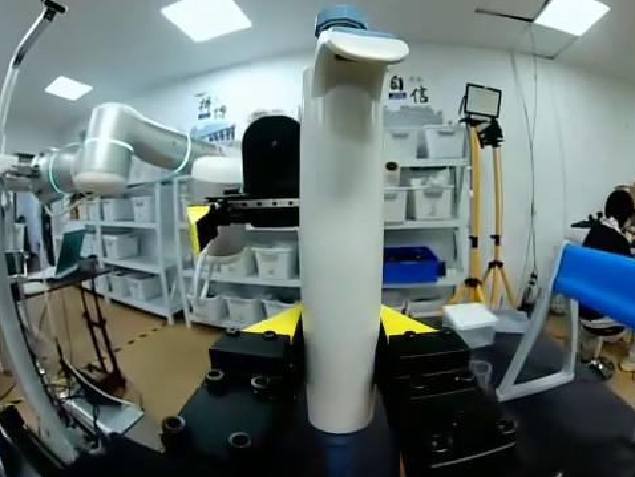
Could you estimate how far pixel (522, 281) is from the camera, in meters? Roughly is fine.
2.1 m
Tell me if pixel (497, 4) is farther away than pixel (272, 100). (Y/N)
N
Tell me how far it is between pixel (429, 219) and pixel (170, 98). Use meters. Roughly is fine.
3.1 m
Please tell me the depth of pixel (170, 98) as seen from the camera. Use meters. Roughly is fine.
2.7 m
distance camera pixel (141, 63)
Use meters. Roughly is fine.
2.2 m
How far away from the viewer does pixel (423, 83) sit, in meters? Roughly is fine.
2.1 m
